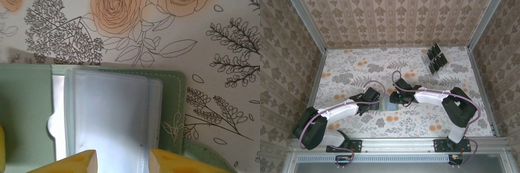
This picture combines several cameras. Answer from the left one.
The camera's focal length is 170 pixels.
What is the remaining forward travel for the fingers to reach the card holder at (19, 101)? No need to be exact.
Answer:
Along the tool axis, the card holder at (19, 101) sits beyond the tool tip by 6 centimetres.
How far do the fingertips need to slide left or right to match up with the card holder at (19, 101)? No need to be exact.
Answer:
The lateral offset of the card holder at (19, 101) from the gripper fingertips is 9 centimetres to the left.
